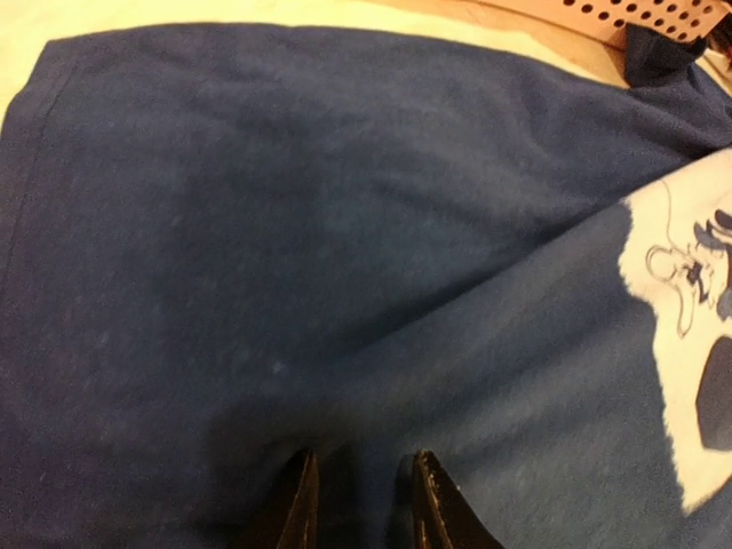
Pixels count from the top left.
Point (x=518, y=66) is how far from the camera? 175 mm.
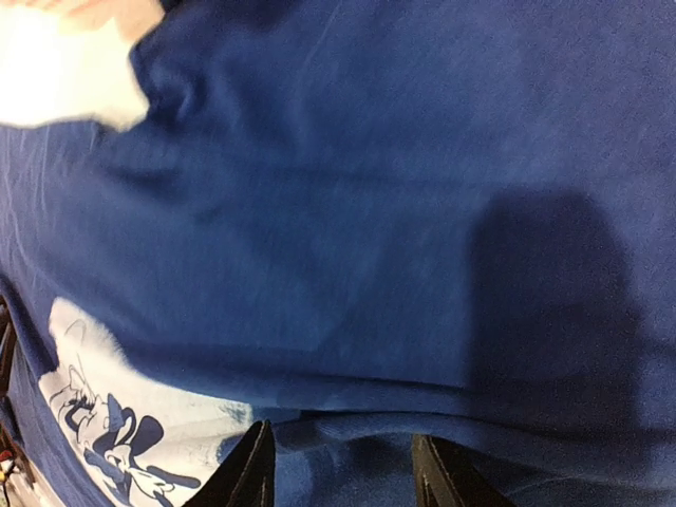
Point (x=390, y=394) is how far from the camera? 98 mm.
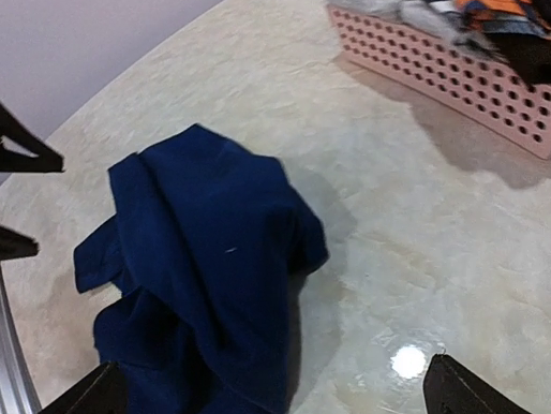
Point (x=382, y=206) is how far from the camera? 288 mm.
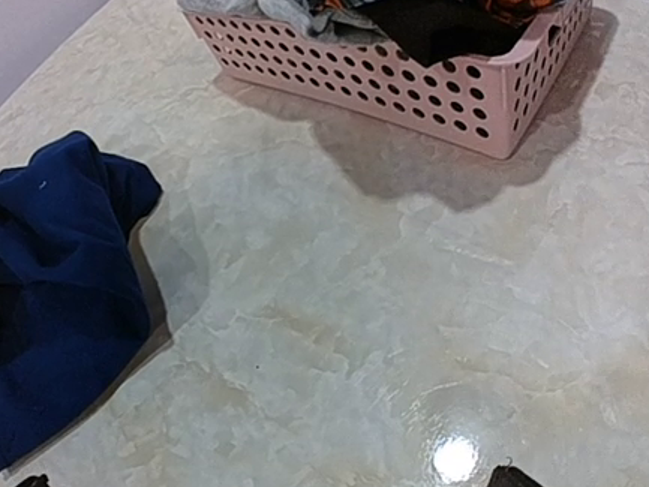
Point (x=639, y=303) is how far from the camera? 226 mm.
